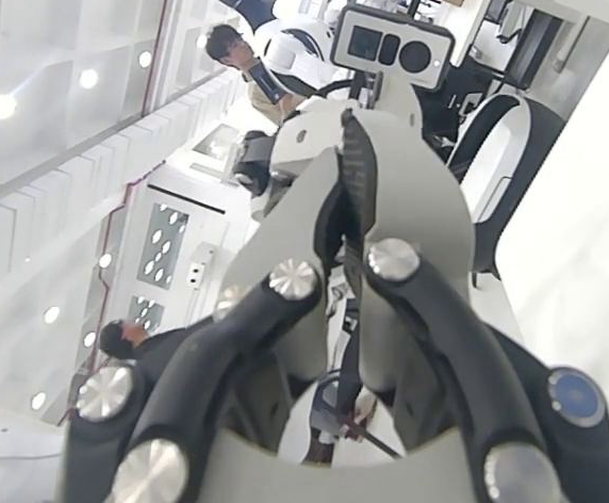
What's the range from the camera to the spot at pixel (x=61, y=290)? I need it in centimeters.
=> about 566.4 centimeters
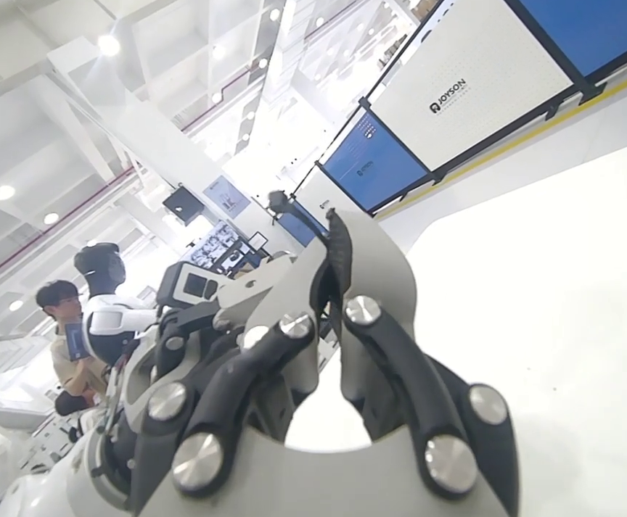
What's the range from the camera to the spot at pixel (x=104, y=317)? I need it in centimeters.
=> about 142.3 centimeters
